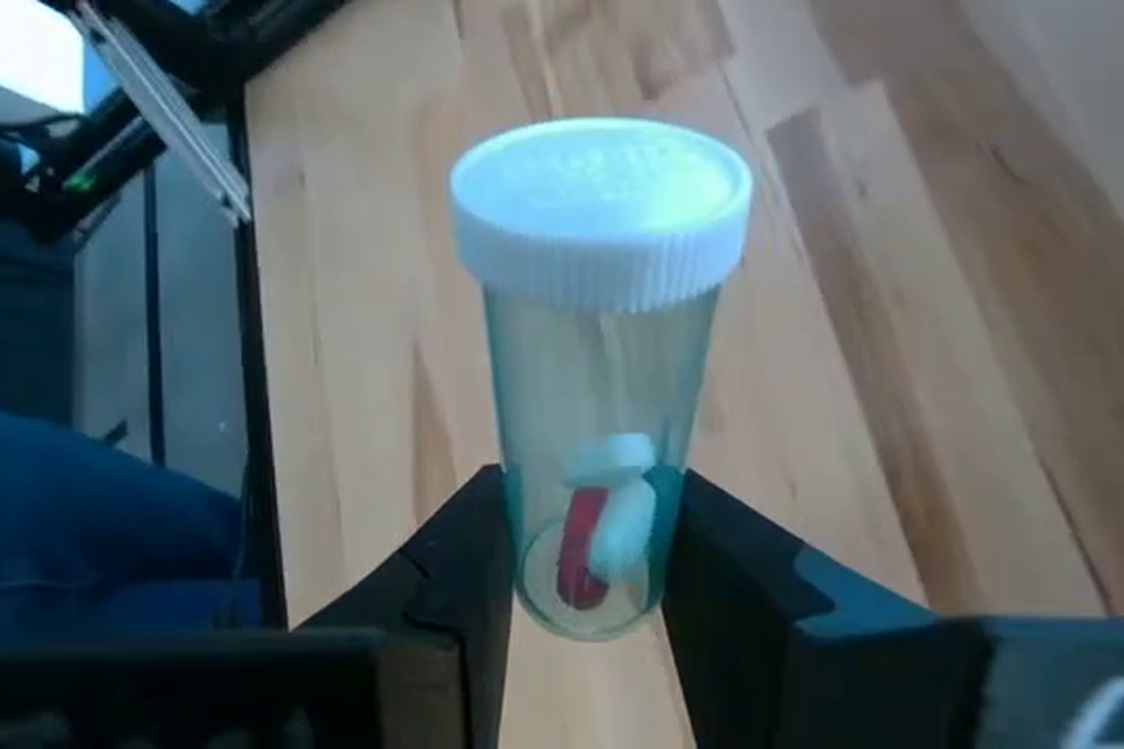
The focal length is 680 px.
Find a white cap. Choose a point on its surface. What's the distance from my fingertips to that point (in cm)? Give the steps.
Where the fingertips would meet: at (586, 489), depth ≈ 10.9 cm
White cap: at (598, 200), depth ≈ 6.3 cm
Ahead = object depth - fingertip depth = 6.3 - 10.9 = -4.6 cm
Right of the fingertips ≈ -0.3 cm
Down from the fingertips ≈ -3.5 cm
Total distance = √(ahead² + right² + down²) = √((-4.6)² + (-0.3)² + (-3.5)²) = 5.8 cm
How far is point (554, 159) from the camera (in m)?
0.070
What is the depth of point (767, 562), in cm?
7.1
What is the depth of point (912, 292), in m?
0.236
